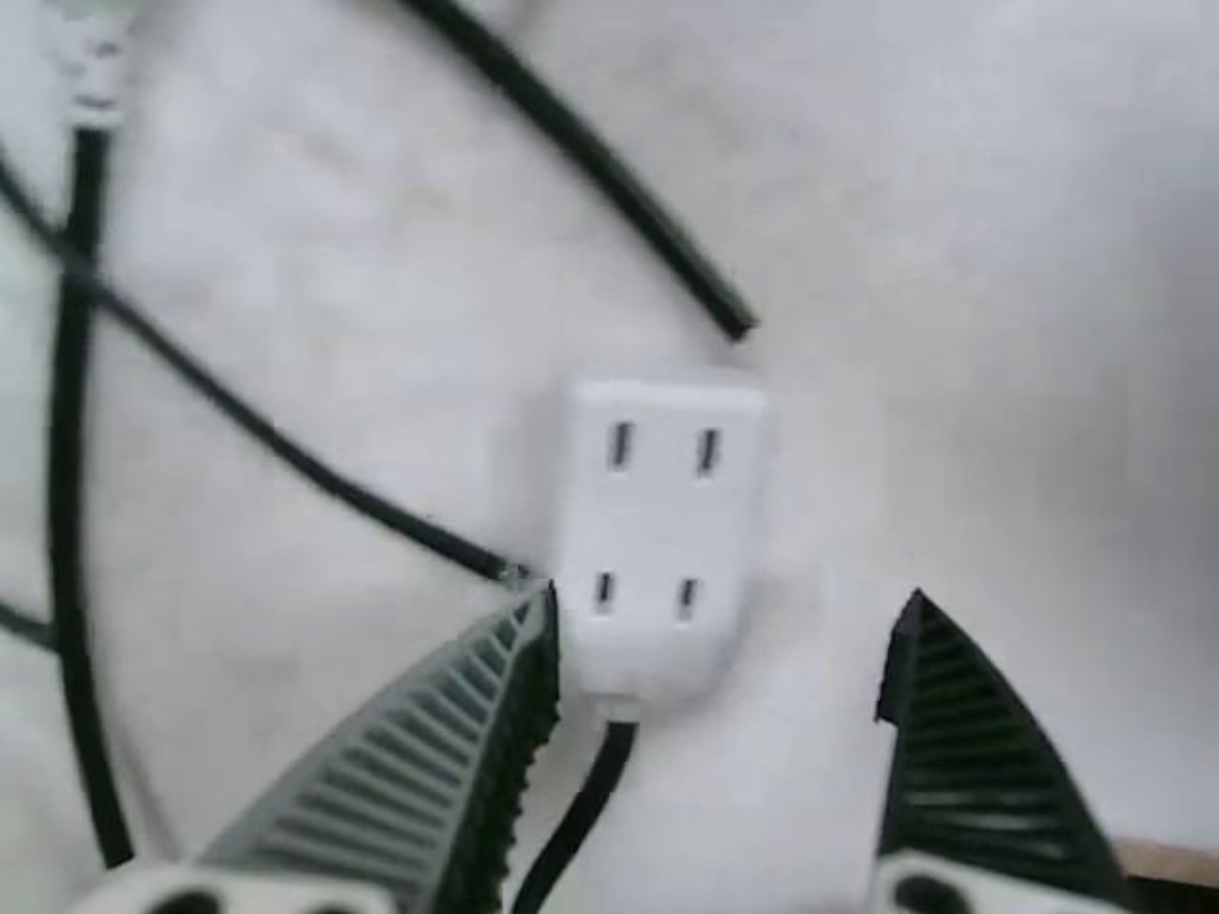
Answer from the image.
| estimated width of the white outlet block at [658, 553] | 30 mm |
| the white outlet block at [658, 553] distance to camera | 131 mm |
